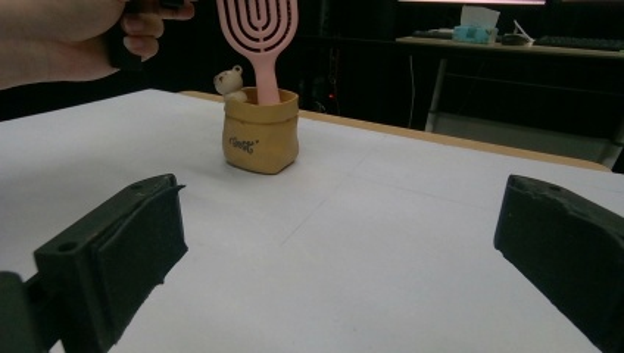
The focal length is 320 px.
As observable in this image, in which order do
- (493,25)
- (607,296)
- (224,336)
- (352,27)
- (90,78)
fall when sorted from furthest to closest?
(352,27) → (493,25) → (90,78) → (224,336) → (607,296)

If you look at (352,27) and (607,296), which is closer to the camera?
(607,296)

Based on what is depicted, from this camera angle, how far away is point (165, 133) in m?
0.444

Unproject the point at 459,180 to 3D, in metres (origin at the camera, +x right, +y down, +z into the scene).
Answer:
(0.158, 0.004, 0.339)

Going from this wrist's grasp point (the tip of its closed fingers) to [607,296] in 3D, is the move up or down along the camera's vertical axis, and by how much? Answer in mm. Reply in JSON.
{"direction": "down", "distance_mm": 17}

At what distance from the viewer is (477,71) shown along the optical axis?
1.499 metres

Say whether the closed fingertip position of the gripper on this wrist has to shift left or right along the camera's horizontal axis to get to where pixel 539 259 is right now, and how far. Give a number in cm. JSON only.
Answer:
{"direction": "right", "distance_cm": 4.6}

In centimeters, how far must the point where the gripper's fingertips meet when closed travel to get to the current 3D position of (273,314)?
10.9

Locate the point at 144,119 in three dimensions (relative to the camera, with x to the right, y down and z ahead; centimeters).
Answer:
(-25.6, -8.7, 49.1)

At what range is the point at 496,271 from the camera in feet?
0.721

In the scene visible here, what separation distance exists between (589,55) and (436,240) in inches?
39.34

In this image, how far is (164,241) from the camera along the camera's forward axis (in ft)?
0.259

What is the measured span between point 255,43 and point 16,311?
289 millimetres

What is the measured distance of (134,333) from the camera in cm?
17.3

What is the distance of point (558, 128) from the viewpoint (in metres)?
1.411

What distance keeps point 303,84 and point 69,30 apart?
1.809 metres

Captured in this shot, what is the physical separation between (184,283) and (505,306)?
0.201 meters

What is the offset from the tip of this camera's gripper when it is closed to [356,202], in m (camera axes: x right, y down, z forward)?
(0.033, 0.017, 0.184)

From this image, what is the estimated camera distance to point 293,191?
12.30 inches

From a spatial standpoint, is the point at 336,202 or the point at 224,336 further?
the point at 336,202

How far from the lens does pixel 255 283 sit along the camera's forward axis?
207mm

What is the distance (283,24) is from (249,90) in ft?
0.283

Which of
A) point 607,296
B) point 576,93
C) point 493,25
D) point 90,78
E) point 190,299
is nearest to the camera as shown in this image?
point 607,296

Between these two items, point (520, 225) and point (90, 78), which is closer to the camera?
point (520, 225)

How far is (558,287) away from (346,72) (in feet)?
6.547

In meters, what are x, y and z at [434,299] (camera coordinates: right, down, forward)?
(0.077, 0.077, 0.198)

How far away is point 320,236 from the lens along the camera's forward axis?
0.825ft
